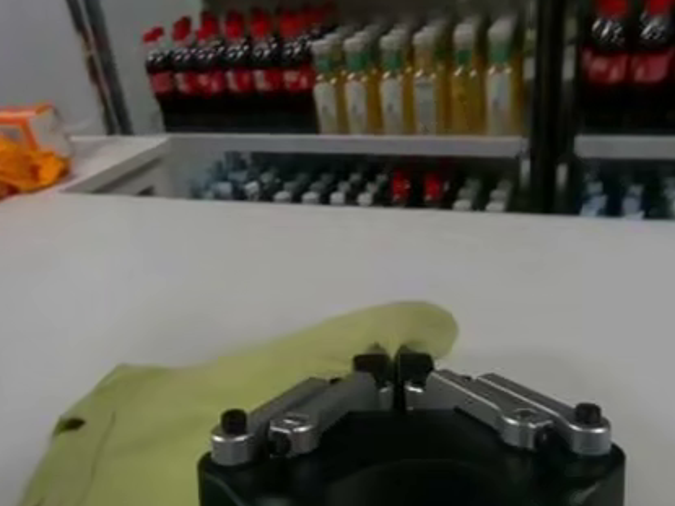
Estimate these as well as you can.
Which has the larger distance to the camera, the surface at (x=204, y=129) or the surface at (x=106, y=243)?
The surface at (x=204, y=129)
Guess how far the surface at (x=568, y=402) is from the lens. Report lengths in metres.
0.333 meters
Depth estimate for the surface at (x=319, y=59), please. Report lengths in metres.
1.120 meters
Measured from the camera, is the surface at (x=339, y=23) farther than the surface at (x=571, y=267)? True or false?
True
